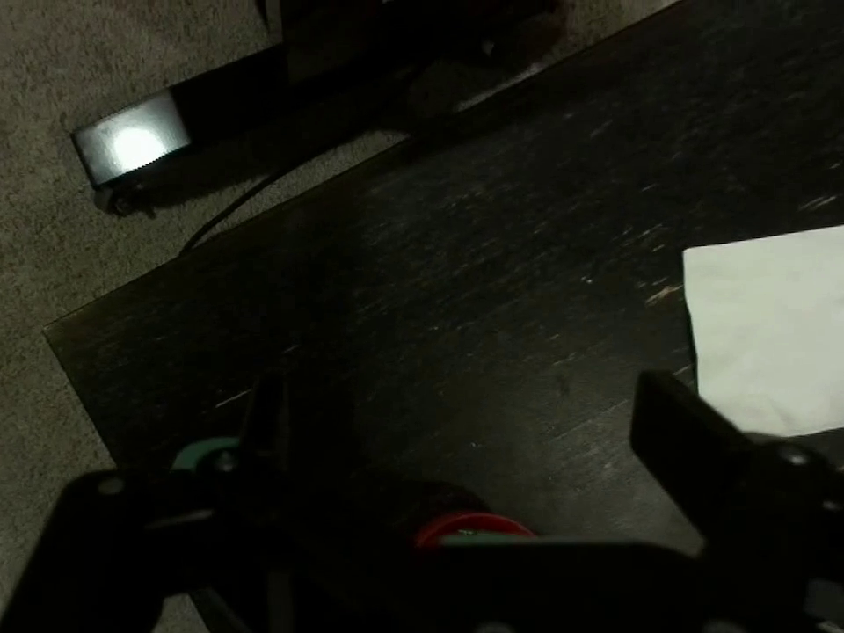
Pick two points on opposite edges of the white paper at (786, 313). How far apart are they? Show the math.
Physical size: about 16.7 cm
Edge pixels: (776, 236), (804, 435)
Size in pixels = sqrt((804 - 776)^2 + (435 - 236)^2) = 201 px
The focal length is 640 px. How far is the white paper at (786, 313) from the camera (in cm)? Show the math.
Distance from the camera = focal length * physical size / size in pixels = 640 * 16.7 / 201 = 53.2 cm
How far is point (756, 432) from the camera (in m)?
0.531
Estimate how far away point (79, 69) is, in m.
0.922
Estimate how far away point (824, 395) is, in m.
0.535
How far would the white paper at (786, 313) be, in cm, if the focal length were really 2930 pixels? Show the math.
Distance from the camera = focal length * physical size / size in pixels = 2930 * 16.7 / 201 = 243.4 cm
